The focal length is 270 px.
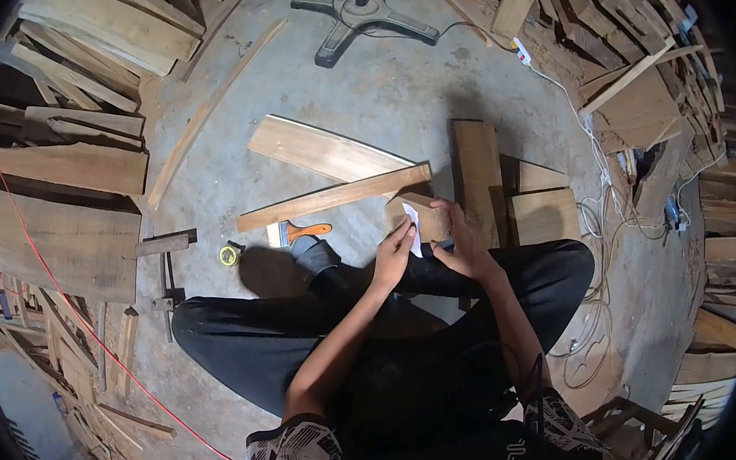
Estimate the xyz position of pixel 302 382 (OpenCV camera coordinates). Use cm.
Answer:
(-9.8, 23.3, 34.9)

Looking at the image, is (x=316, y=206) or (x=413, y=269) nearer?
(x=413, y=269)

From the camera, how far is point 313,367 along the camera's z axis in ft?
1.209

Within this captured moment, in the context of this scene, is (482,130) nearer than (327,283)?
No

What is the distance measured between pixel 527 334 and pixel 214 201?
0.874 metres

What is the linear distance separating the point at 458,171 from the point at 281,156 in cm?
52.8

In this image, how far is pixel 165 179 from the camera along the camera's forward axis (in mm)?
708

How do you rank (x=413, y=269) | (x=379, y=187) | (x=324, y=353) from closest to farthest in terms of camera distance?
1. (x=324, y=353)
2. (x=413, y=269)
3. (x=379, y=187)

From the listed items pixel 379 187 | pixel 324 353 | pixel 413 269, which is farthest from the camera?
pixel 379 187

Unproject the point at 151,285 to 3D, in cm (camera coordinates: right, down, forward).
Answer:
(-79.0, 20.8, 71.7)

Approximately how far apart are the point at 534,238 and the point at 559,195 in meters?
0.173

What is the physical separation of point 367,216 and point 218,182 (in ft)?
1.586

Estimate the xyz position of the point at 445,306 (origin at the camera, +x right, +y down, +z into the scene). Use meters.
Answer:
(0.229, 0.224, 0.735)

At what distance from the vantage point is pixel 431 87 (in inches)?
31.33

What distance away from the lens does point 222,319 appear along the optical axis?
1.327ft

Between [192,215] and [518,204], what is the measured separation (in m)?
1.009

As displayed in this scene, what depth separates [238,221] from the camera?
2.361 ft

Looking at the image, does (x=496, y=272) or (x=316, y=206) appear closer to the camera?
(x=496, y=272)

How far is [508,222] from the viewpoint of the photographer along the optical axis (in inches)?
28.57

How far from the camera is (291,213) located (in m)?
0.707

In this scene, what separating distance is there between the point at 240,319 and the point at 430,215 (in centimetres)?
39.1

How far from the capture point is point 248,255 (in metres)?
0.726

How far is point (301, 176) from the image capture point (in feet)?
2.471
